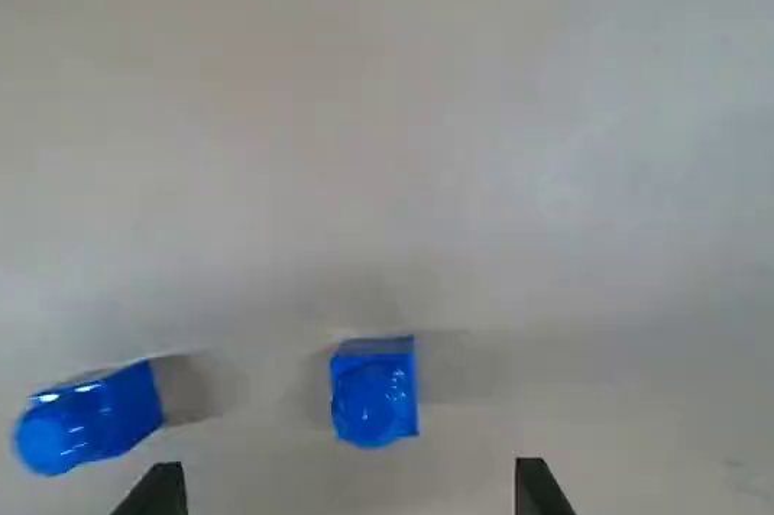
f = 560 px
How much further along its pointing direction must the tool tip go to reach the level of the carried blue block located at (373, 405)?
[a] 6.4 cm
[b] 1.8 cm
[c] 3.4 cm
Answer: [a] 6.4 cm
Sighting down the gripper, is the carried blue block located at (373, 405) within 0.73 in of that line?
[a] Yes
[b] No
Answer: [a] Yes
